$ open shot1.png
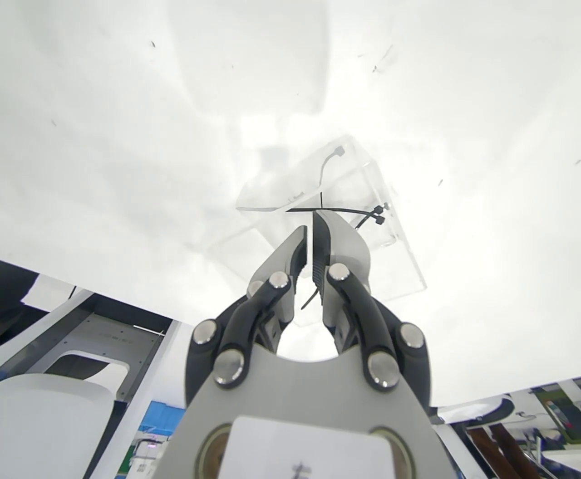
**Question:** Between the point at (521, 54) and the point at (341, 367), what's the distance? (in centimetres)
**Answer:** 15.1

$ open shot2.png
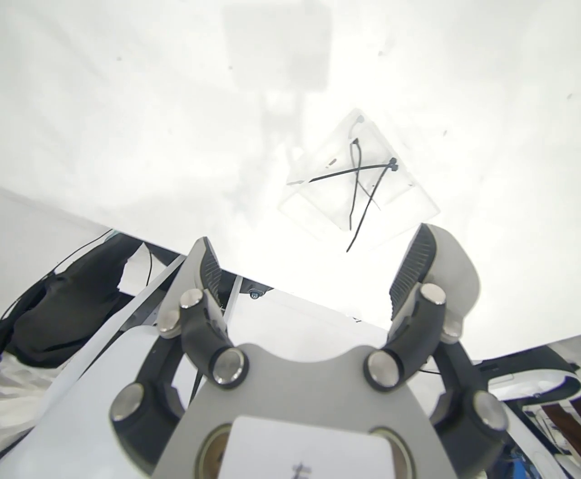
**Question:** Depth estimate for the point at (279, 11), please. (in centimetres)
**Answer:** 12.2

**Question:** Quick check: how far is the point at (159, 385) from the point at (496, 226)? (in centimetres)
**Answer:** 28.7

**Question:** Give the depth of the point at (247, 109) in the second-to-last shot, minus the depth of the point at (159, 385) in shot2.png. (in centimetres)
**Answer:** 3.6

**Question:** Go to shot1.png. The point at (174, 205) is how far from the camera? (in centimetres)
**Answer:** 13.8

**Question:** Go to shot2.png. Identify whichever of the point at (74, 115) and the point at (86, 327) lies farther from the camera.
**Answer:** point at (86, 327)

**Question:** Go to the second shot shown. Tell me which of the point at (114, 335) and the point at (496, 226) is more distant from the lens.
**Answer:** point at (114, 335)

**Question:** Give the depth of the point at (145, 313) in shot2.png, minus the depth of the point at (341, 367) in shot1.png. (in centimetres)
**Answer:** 48.3

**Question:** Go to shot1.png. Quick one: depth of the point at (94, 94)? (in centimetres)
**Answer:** 10.1

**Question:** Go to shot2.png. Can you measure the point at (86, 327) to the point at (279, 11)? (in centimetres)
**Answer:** 93.1

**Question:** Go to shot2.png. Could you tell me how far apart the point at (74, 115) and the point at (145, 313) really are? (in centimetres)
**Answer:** 55.9

